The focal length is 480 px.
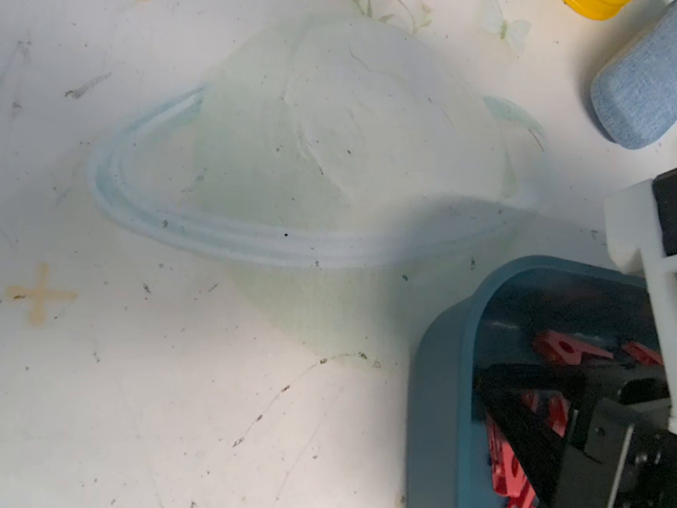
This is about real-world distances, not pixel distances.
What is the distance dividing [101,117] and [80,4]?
53mm

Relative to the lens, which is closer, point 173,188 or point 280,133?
point 173,188

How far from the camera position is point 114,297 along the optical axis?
0.22m

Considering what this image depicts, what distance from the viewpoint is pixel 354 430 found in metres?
0.24

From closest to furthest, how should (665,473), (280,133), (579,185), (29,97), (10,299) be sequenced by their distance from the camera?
(665,473) → (10,299) → (29,97) → (280,133) → (579,185)

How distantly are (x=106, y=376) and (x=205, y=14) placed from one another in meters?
0.17

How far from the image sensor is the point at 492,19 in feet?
1.11

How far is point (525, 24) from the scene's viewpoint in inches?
13.79

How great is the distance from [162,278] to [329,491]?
0.12 meters

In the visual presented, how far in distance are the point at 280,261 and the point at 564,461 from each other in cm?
15.1

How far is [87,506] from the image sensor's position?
194mm

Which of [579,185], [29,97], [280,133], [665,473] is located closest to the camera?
[665,473]

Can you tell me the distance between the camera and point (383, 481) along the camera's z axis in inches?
9.23

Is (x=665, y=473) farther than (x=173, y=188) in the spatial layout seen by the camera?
No

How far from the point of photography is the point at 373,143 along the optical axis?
0.28 metres

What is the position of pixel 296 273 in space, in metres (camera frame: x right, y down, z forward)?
(-0.020, 0.011, 0.246)

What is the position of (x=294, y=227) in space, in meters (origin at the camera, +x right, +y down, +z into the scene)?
(-0.022, -0.011, 0.251)

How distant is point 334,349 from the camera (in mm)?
242

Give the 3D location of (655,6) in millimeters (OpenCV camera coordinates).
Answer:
(279, -201, 415)

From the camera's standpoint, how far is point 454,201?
0.29m

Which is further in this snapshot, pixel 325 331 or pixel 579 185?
pixel 579 185

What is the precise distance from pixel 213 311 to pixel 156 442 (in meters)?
0.06

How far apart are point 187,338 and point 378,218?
114mm
